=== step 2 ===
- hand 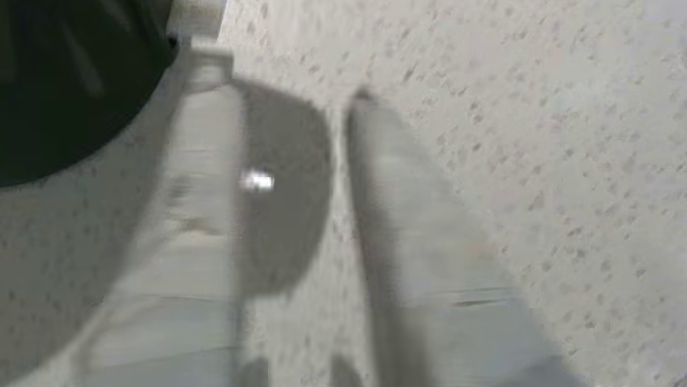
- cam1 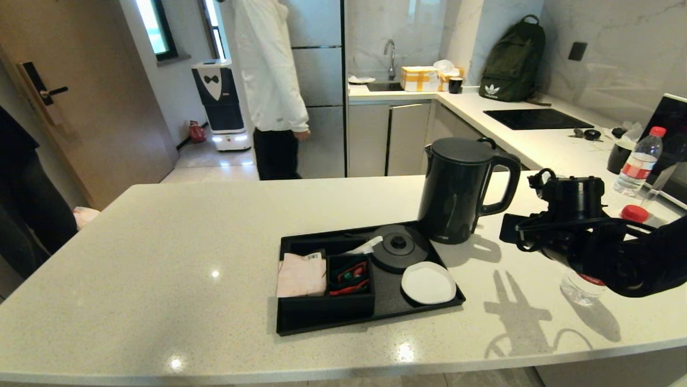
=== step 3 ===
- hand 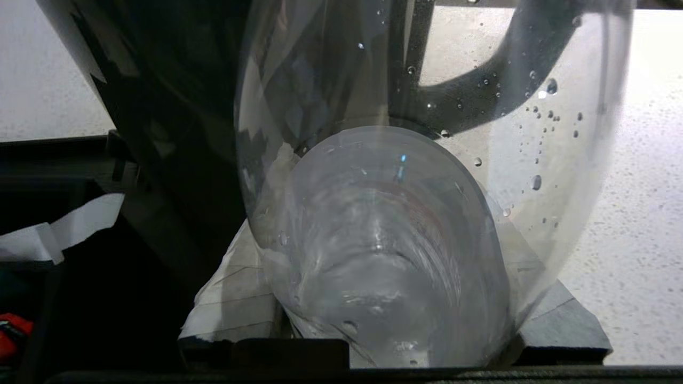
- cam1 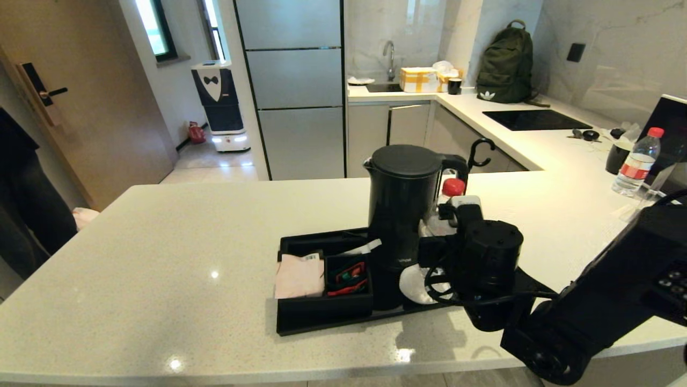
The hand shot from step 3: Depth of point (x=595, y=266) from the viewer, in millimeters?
Estimated at 225 millimetres.
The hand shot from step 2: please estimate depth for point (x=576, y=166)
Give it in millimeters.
Maybe 228 millimetres.
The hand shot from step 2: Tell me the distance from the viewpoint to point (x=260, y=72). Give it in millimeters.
About 223 millimetres.
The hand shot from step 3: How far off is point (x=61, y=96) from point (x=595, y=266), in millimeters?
About 429 millimetres.
